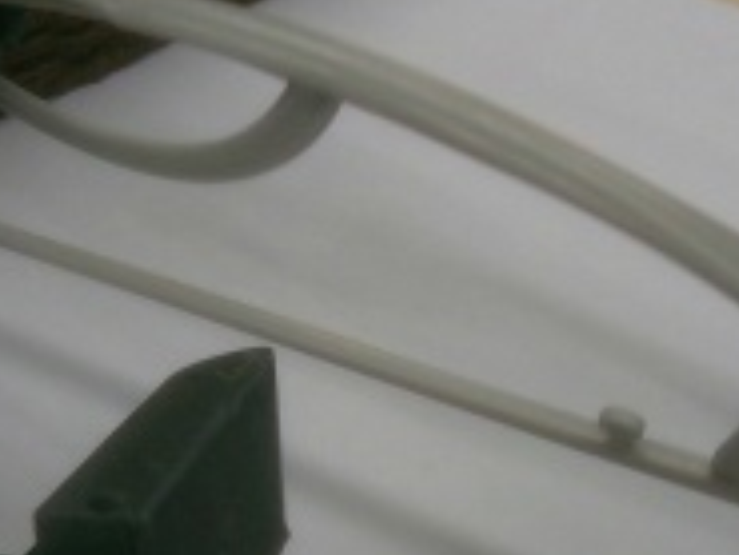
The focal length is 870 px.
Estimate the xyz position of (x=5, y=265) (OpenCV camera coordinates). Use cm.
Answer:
(-12.8, -0.3, 33.0)

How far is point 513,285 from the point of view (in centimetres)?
30.0

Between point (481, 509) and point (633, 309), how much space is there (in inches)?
3.65

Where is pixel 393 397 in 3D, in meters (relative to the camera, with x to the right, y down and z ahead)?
(0.008, 0.038, 0.271)

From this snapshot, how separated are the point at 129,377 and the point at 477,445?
0.372 feet

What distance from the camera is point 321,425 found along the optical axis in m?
0.265

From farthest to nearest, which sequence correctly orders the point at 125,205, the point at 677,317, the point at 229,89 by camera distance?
the point at 229,89 → the point at 125,205 → the point at 677,317

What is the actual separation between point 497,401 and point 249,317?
0.293 ft

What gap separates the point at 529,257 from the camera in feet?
1.017

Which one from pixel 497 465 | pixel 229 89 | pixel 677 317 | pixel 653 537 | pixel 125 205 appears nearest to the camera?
pixel 653 537

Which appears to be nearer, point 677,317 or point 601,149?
point 677,317

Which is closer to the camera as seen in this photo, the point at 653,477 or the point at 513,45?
the point at 653,477

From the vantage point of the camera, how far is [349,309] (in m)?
0.299

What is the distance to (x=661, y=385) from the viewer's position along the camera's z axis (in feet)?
0.865

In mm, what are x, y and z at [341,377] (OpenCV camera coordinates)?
(-8, 32, 278)

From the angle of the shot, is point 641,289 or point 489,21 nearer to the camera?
point 641,289

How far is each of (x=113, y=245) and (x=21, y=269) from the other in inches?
1.25

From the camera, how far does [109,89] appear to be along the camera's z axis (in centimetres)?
40.8

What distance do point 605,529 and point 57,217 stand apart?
23.4 centimetres

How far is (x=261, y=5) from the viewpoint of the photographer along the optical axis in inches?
17.94

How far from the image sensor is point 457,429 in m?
0.260

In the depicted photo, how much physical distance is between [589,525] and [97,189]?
230 mm

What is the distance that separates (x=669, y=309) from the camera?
11.22 inches
